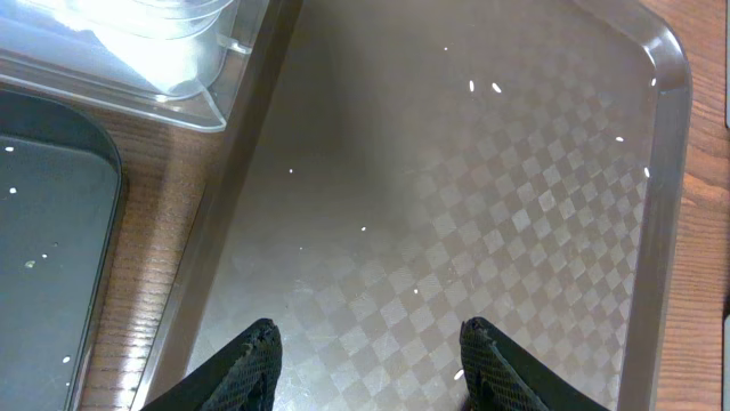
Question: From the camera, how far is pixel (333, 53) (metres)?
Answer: 0.194 meters

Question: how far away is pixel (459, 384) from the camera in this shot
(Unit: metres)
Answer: 0.210 meters

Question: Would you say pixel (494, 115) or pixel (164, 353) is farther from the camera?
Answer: Pixel (494, 115)

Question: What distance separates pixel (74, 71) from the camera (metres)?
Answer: 0.153 meters

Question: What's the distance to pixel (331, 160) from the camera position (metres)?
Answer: 0.191 meters

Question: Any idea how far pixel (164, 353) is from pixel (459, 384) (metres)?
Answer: 0.154 meters

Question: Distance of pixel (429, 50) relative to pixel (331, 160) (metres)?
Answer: 0.089 meters

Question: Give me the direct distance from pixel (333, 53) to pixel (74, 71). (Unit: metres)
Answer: 0.115 meters

